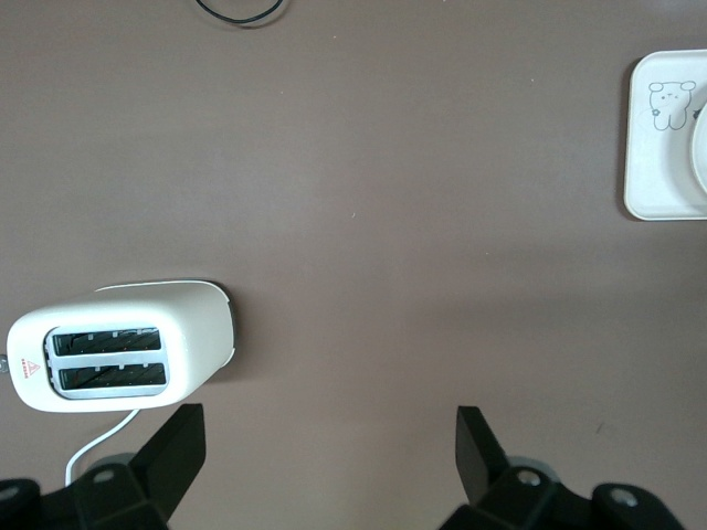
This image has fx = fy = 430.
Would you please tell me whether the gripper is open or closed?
The gripper is open.
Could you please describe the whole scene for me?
A white two-slot toaster with a white cord lies on a plain greyish-brown surface at the left. A white tray with a cartoon animal drawing and a round white item on it is partly visible at the upper right, and a dark cord curves in at the top. Two black gripper fingers show along the bottom edge.
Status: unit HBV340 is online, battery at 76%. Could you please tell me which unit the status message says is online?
The unit online is HBV340.
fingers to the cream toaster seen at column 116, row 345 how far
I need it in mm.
~442 mm
